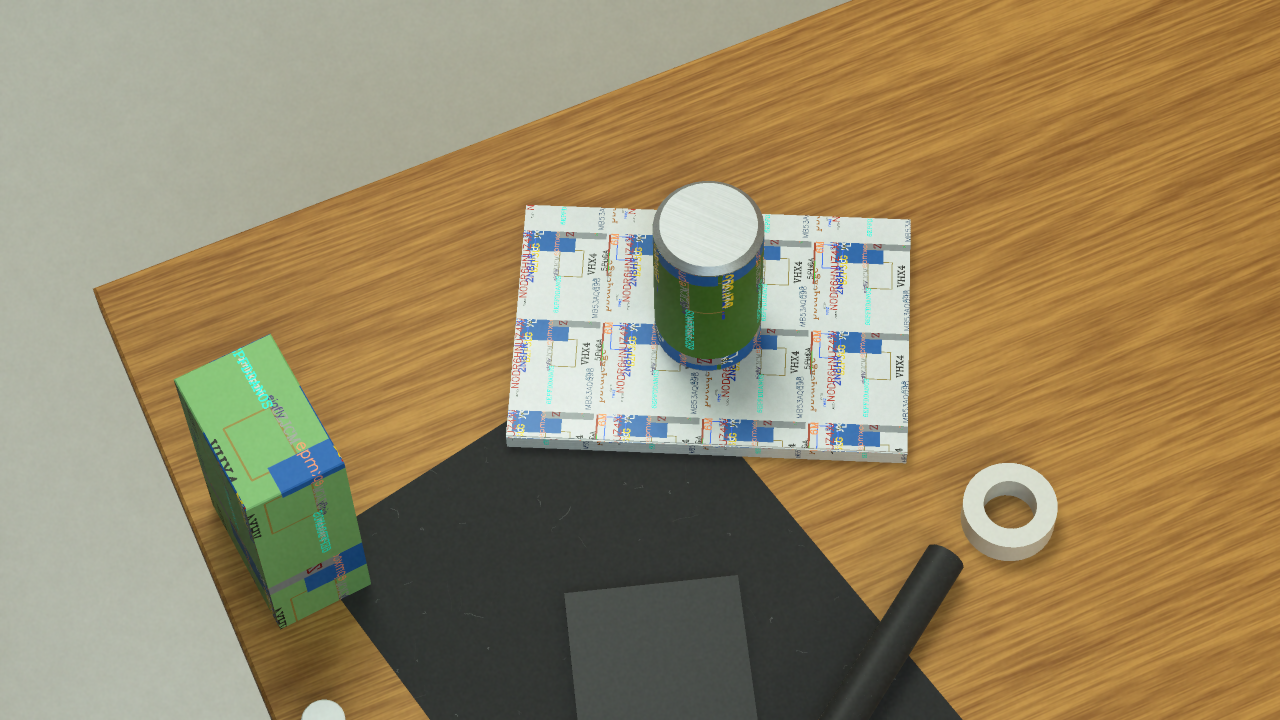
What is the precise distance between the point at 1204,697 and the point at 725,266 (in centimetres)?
37.7

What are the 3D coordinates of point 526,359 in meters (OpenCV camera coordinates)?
(-0.070, 0.000, 1.866)

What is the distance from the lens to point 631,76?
9.481ft

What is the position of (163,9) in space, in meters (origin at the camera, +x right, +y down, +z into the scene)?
(-0.465, -0.342, 2.937)

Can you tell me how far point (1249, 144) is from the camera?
1951 mm

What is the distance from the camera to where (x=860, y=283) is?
6.197ft

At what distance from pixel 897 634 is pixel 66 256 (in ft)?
4.178

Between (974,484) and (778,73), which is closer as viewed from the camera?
(974,484)

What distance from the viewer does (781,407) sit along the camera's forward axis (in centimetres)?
184.6

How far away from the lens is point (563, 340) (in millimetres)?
1872

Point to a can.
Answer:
(708, 275)

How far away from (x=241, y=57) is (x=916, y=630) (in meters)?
1.346

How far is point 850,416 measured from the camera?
1843 mm

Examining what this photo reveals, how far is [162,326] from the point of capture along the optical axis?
189.7cm

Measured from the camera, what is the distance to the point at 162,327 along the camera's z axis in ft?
6.222

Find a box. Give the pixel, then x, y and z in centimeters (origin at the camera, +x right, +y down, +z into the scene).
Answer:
[275, 480], at (-20.1, 6.7, 166.3)

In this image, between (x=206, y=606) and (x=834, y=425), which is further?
(x=206, y=606)

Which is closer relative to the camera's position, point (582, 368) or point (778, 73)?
point (582, 368)

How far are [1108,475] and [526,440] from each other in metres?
0.356
